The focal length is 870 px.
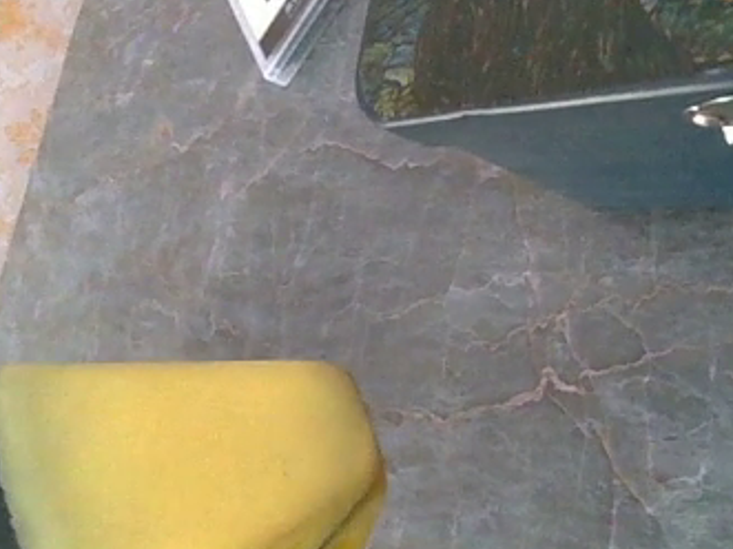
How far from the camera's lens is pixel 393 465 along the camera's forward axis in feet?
0.849

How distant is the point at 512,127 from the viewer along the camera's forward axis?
0.161 m

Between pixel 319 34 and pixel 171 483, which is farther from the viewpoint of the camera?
pixel 319 34

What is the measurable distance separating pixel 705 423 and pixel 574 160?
6.6cm

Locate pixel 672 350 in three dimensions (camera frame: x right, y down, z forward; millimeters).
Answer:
(71, 18, 198)

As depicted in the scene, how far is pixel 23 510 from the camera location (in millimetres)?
85

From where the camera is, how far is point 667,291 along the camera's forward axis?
202 mm

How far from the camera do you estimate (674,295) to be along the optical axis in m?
0.201

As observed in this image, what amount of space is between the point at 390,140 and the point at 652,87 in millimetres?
168

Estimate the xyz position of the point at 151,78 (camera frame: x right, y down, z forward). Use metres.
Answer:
(-0.109, -0.099, 0.452)

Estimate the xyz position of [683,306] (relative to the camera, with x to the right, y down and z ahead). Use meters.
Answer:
(0.074, 0.008, 0.198)

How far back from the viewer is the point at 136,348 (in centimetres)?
40.2

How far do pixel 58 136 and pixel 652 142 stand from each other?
0.454 meters

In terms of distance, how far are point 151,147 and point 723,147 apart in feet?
1.097

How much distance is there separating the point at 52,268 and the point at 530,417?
359 mm

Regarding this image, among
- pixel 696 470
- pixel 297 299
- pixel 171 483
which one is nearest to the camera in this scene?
pixel 171 483

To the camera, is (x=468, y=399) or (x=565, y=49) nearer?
(x=565, y=49)

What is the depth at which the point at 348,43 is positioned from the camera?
0.325 metres

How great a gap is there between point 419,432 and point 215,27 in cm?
23.9

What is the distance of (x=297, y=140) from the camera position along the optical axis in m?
0.336

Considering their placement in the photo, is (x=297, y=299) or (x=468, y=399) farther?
(x=297, y=299)

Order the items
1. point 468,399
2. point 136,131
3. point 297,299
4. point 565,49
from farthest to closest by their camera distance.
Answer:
point 136,131 > point 297,299 > point 468,399 > point 565,49

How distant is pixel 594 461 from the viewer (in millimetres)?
206
